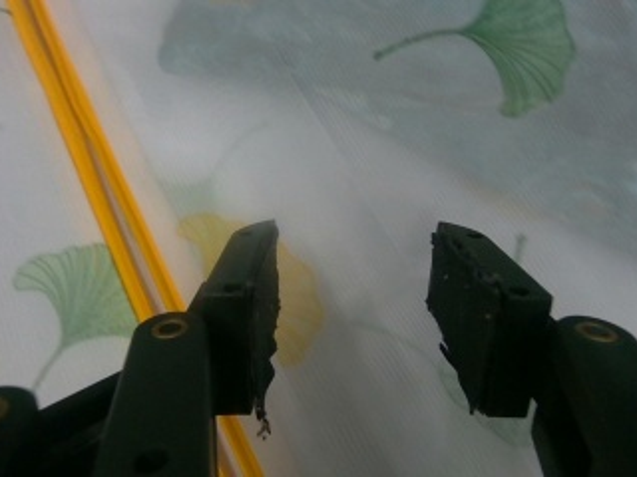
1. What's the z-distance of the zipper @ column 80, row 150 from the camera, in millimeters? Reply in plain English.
Measured from the camera, the zipper @ column 80, row 150 is 160 mm away.
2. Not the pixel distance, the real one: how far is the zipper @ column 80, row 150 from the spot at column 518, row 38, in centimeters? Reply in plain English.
Between the zipper @ column 80, row 150 and the spot at column 518, row 38, the distance is 17.5 cm.
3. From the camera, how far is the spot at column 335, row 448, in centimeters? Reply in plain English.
Along the camera's viewing axis, the spot at column 335, row 448 is 13.2 cm out.
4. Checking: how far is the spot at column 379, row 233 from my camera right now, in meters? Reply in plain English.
The spot at column 379, row 233 has a depth from the camera of 0.150 m.
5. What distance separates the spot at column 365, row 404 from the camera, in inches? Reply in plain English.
The distance from the camera to the spot at column 365, row 404 is 5.3 in.
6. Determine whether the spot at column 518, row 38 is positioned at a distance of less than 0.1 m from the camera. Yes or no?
no
